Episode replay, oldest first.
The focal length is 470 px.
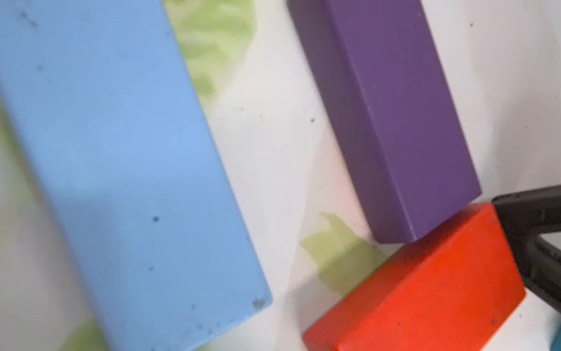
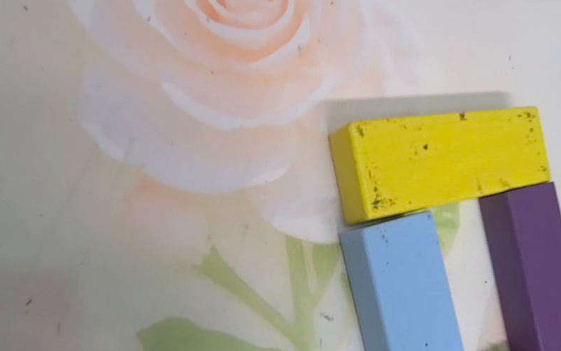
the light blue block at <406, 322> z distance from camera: 14.0 cm.
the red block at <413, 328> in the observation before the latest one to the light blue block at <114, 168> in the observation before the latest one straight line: 7.1 cm.
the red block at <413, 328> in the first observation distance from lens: 10.6 cm.
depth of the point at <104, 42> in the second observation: 13.9 cm.
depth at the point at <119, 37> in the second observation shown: 14.1 cm.
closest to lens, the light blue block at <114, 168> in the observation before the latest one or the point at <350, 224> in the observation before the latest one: The light blue block at <114, 168> in the observation before the latest one.
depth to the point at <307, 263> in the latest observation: 14.7 cm.
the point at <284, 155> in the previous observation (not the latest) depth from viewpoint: 11.4 cm.
